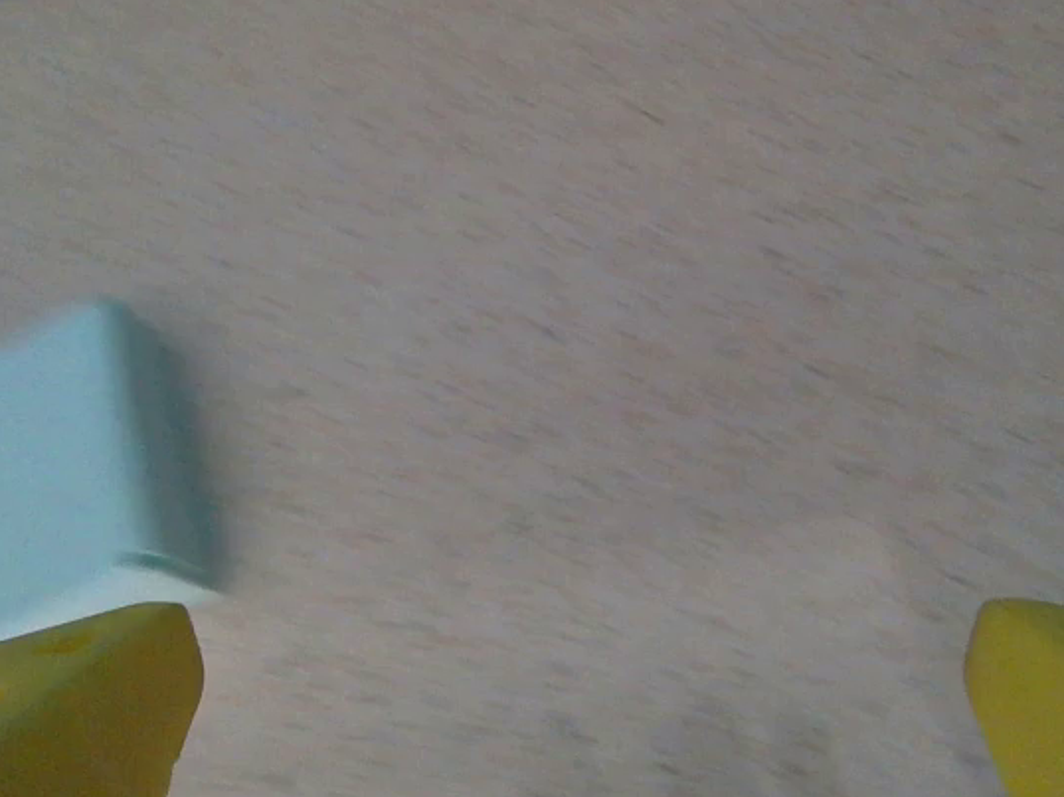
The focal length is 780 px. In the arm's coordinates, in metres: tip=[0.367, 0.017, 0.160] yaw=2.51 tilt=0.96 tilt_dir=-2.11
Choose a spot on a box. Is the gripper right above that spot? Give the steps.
Box: at (32, 467)
Going straight down, the gripper lands at: (648, 720)
Offset right in the picture ≈ -0.187 m
Offset up in the picture ≈ 0.073 m
Picture right, in the arm's axes = (cos(yaw), sin(yaw)) = (cos(2.51), sin(2.51)) = (-0.807, 0.590)
Picture up, in the arm's axes = (-sin(yaw), cos(yaw)) = (-0.590, -0.807)
Move = offset right × picture right + offset up × picture up = -0.187 × (-0.807, 0.590) + 0.073 × (-0.590, -0.807) = (0.108, -0.169) m
Target = tip + move = (0.367, 0.017) + (0.108, -0.169) = (0.475, -0.152) m
Length of the move = √(0.108² + (-0.169)²) = 0.201 m
Lined up (within 0.02 m)? 0.201 ≥ 0.02, so no
